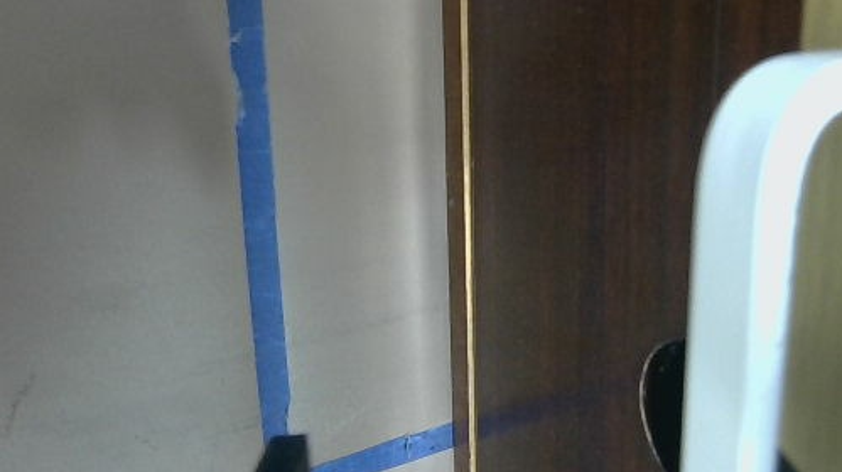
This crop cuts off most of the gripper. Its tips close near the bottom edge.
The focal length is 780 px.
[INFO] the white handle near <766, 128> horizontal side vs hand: right
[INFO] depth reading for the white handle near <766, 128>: 109 millimeters
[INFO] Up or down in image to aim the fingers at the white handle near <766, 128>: up
